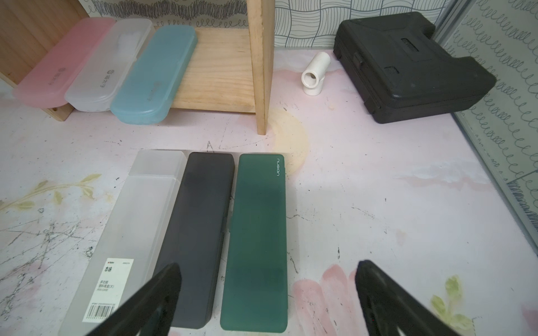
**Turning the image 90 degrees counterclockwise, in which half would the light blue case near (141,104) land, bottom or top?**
Bottom

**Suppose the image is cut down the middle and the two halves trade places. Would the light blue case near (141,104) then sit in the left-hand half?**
No

